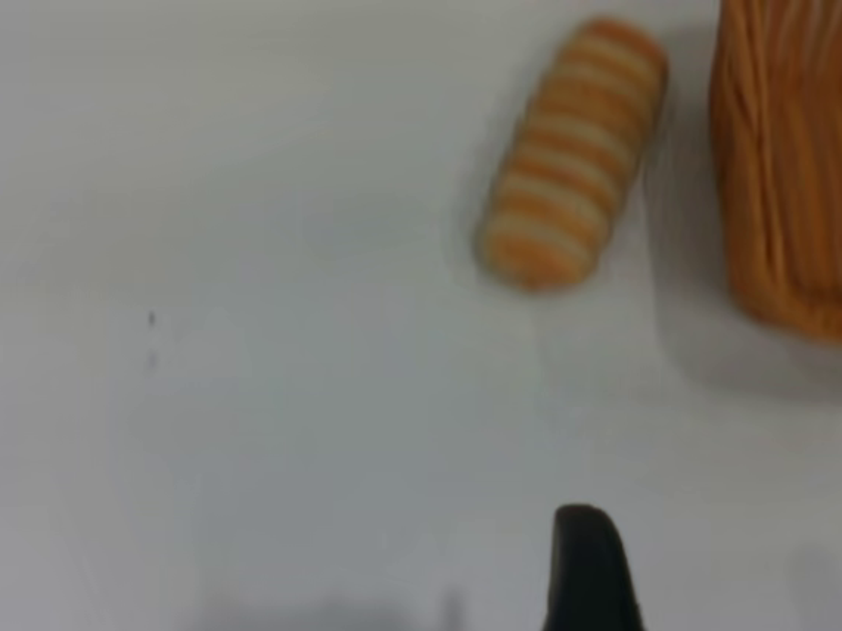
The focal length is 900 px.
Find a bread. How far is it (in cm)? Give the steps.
Pixel: (574, 155)
Endpoints: (515, 131), (633, 180)
Size in the image = sqrt((633 - 515)^2 + (180 - 131)^2) = 128 px
True size ≈ 6.4 cm
Distance = focal length * true size / size in the image = 900 * 6.4 / 128 = 45.0 cm
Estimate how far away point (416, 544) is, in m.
0.426
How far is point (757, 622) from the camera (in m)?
0.431
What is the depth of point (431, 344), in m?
0.452
